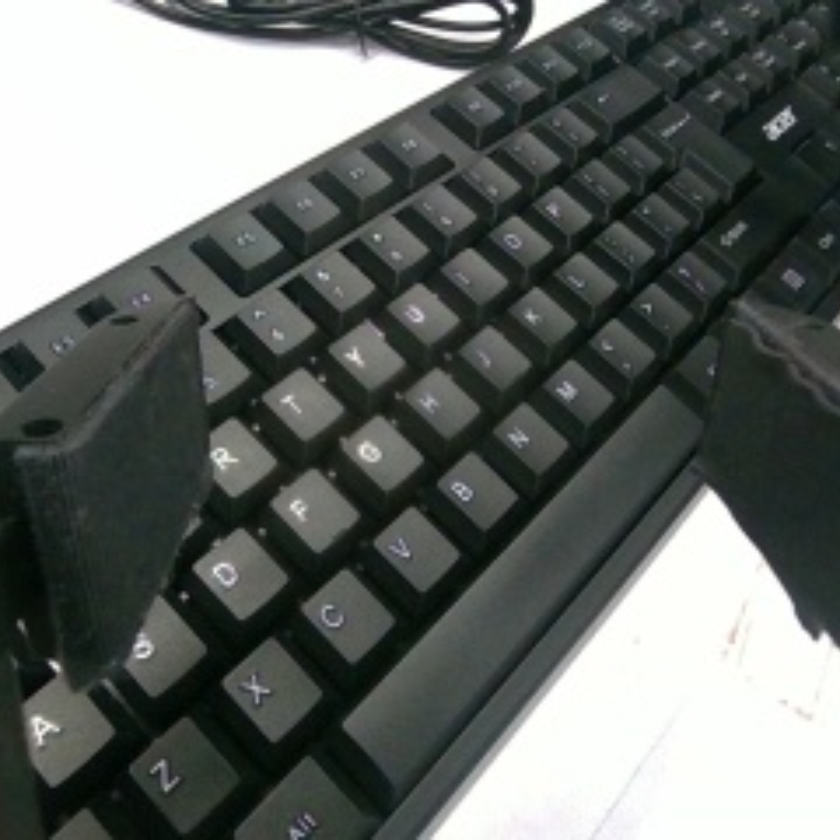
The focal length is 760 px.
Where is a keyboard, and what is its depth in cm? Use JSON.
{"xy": [453, 435], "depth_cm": 16.2}
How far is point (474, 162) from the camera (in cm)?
20.6
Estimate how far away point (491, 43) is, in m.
0.26
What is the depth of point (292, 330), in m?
0.17
